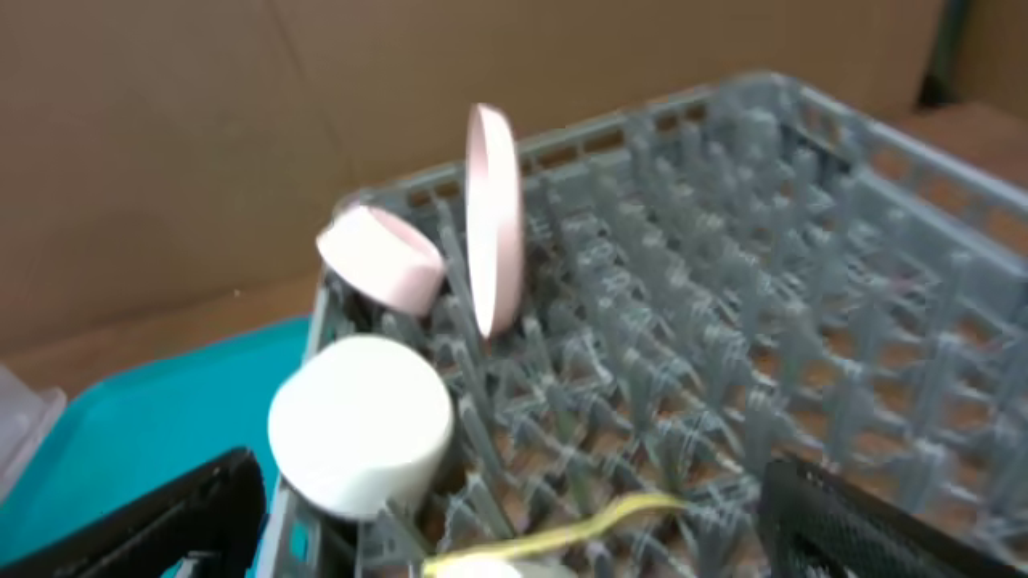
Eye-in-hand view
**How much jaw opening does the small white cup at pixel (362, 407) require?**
approx. 11.0 cm

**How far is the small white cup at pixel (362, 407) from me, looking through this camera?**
approx. 31.7 cm

